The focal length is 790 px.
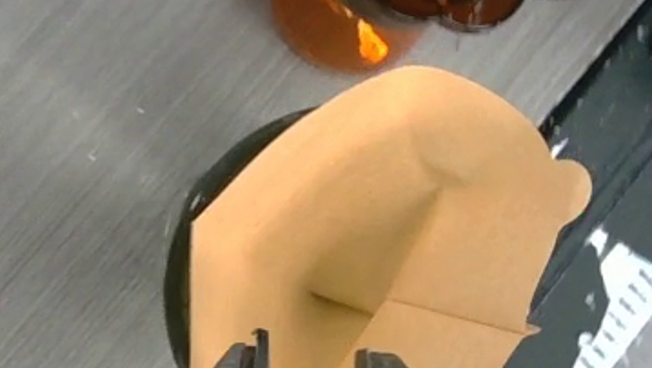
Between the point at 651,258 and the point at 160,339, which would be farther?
the point at 651,258

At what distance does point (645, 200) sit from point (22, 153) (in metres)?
0.363

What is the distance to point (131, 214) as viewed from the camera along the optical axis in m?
0.409

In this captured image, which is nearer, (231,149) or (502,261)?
(502,261)

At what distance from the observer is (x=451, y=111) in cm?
18.7

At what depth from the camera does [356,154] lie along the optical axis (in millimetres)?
187

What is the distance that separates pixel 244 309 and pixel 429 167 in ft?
0.183

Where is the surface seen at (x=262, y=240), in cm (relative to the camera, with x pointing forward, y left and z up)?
(18.6, 1.5, -1.4)

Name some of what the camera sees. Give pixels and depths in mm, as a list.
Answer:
- brown coffee filter (387, 247): 191 mm

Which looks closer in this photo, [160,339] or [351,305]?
[351,305]

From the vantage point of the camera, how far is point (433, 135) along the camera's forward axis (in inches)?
7.36

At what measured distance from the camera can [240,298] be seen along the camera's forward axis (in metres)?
0.186

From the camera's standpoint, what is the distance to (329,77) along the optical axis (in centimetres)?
43.9

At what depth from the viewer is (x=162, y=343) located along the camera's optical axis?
1.351 feet

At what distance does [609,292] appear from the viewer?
18.89 inches

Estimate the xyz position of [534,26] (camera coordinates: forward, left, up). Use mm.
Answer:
(473, -124, 92)

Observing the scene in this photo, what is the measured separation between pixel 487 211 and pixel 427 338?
1.36 inches
